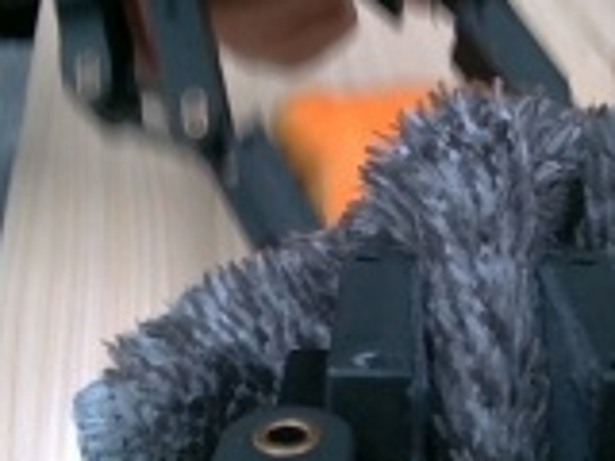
Input: Can you estimate how far the grey shaggy fur located at x=570, y=209 is from point x=28, y=136? Reply in plain English.
Output: That's roughly 31.1 cm.
Input: Say whether the grey shaggy fur located at x=570, y=209 is located less than 3.6 cm from the camera that shot this. Yes or no?
Output: No
Input: Estimate the camera's range to point x=247, y=447. Reply in plain English.
Output: Roughly 6.4 cm.
Input: For this image, determine the depth of point x=51, y=447. Reply in plain English.
Output: I'd say 25.3 cm.
Input: Give me the depth of point x=59, y=443. Reply in plain English.
Output: The depth is 25.3 cm.
Input: Of point x=328, y=21 and point x=582, y=159, which lies nearer to the camera? Reply in plain English.
Output: Closer: point x=582, y=159
Input: What depth does the camera see point x=436, y=255 at? Reply in plain English.
Output: About 8.5 cm from the camera.
